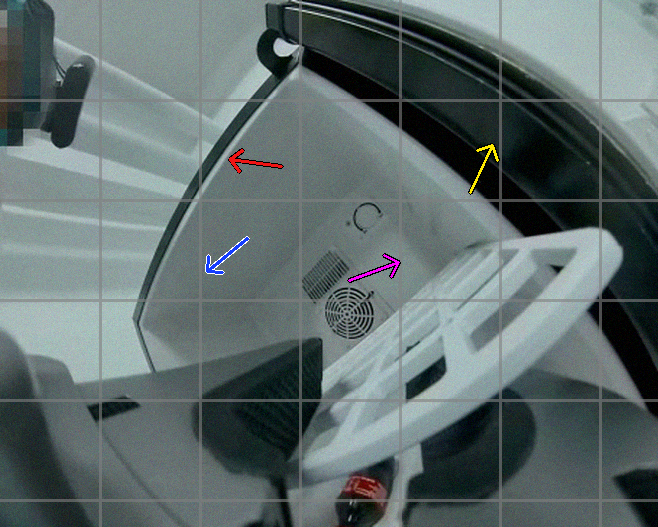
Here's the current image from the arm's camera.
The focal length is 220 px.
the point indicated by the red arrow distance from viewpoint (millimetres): 175
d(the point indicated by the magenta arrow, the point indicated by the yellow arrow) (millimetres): 250
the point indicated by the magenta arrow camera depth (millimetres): 302
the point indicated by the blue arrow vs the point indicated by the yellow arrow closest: point indicated by the yellow arrow
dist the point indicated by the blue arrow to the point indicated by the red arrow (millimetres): 156
